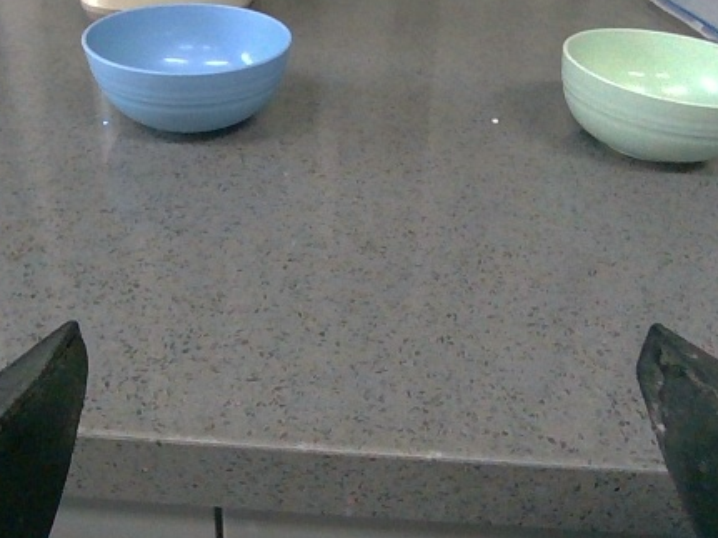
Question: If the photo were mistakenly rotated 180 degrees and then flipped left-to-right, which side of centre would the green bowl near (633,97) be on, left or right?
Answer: right

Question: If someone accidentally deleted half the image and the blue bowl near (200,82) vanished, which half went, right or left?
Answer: left

